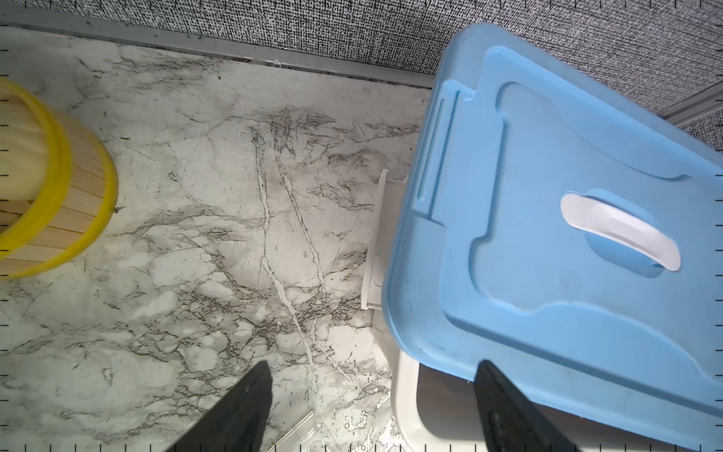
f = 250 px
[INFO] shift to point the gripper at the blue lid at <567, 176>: 14.8 cm right, 3.8 cm up.
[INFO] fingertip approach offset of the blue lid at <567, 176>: 12.4 cm.
